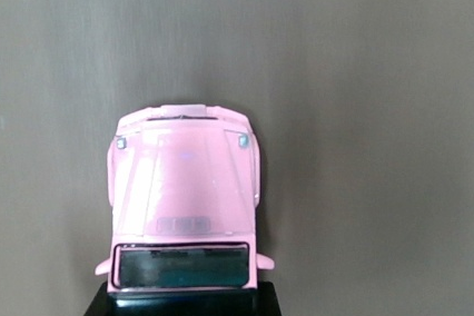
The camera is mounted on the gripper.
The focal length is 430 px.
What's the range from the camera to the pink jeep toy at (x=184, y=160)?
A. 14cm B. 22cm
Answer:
A. 14cm
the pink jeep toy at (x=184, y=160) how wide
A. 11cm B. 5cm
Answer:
B. 5cm
